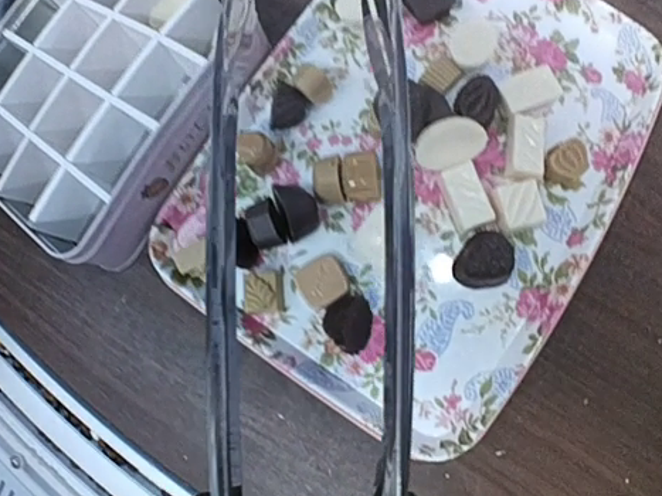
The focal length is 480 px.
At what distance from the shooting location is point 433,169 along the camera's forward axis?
0.832ft

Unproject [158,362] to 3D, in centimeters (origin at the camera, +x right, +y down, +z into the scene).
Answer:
(-10.4, 6.9, 27.2)

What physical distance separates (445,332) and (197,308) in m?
0.136

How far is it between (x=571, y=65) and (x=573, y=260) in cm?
12.3

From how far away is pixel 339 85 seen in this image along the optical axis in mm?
276

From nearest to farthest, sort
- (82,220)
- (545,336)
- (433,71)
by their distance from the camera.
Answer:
1. (545,336)
2. (433,71)
3. (82,220)

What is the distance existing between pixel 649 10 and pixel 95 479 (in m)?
0.504

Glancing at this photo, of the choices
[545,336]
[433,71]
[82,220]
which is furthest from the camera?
[82,220]

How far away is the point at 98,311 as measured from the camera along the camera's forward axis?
281mm

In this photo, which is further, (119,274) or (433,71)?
(119,274)

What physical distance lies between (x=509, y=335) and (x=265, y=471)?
15.7 cm

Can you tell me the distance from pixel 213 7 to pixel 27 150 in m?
0.145

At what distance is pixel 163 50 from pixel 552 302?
0.259m

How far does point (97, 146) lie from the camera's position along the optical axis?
9.99 inches

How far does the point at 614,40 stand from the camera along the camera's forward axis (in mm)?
261

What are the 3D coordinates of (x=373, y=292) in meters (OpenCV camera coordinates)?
(0.023, 0.024, 0.257)

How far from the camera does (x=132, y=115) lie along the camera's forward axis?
0.791ft

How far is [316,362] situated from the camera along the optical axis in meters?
0.256

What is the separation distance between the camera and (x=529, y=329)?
0.240 meters

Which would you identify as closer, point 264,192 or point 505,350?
point 505,350

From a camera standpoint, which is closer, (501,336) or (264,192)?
(501,336)

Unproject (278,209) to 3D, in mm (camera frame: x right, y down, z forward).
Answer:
(-28, -21, 255)

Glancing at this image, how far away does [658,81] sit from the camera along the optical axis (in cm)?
24.2
